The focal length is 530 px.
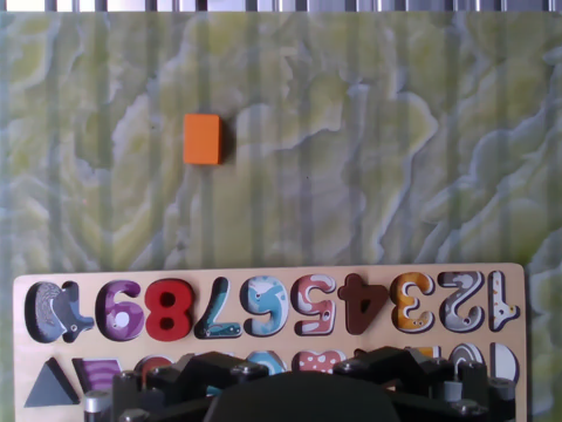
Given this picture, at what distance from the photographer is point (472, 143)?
1.382ft

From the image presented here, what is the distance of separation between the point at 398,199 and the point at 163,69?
216mm

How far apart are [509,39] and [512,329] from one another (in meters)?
0.234

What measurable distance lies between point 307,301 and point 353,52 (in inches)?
8.04

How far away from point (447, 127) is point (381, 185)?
0.072m

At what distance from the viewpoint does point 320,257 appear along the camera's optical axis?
42.6 cm

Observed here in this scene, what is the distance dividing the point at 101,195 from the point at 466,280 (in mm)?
300

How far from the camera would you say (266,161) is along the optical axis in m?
0.428

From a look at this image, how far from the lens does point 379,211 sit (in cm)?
42.4

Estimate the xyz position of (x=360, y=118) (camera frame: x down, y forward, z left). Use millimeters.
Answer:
(-74, 425, -64)

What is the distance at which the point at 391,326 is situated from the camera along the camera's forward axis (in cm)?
41.6

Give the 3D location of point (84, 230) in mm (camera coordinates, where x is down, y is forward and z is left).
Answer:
(15, 433, 156)

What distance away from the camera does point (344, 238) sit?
42.5cm

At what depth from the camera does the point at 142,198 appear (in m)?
0.432

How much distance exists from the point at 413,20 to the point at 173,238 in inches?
10.30

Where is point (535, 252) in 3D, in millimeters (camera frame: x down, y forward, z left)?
(34, 419, -206)

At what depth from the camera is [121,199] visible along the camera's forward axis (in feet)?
1.419

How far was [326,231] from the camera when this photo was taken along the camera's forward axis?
1.398 ft
